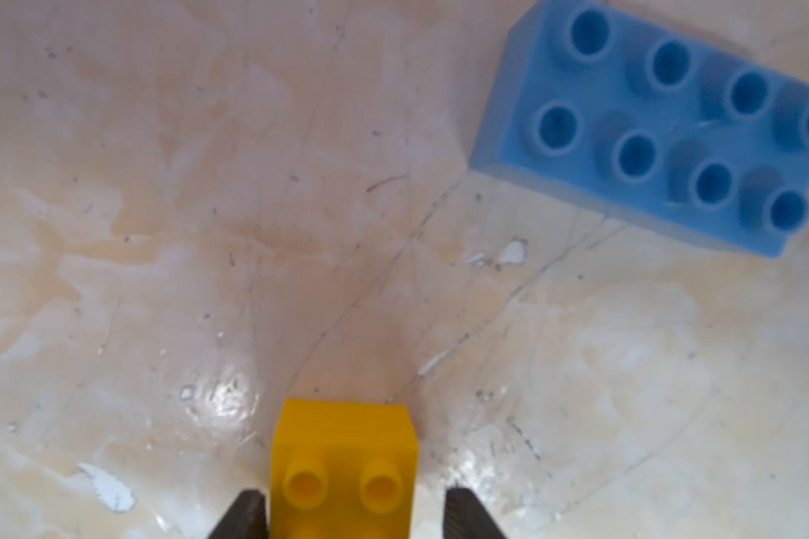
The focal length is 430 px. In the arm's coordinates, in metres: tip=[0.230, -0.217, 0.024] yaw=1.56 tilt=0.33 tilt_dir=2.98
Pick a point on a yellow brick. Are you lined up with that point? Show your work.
Yellow brick: pixel (343, 466)
Where the gripper would land: (353, 512)
Offset right in the picture ~ -0.002 m
Offset up in the picture ~ 0.015 m
Picture right, in the arm's axes = (cos(yaw), sin(yaw)) = (cos(1.56), sin(1.56)) = (0.011, 1.000)
Picture up, in the arm's axes = (-sin(yaw), cos(yaw)) = (-1.000, 0.011)
Move = offset right * picture right + offset up * picture up = -0.002 * (0.011, 1.000) + 0.015 * (-1.000, 0.011) = (-0.015, -0.002) m
Goal = tip + move = (0.230, -0.217) + (-0.015, -0.002) = (0.215, -0.219) m
Length of the move = sqrt((-0.015)**2 + (-0.002)**2) = 0.015 m
Lined up (within 0.02 m)? 0.015 < 0.02, so yes
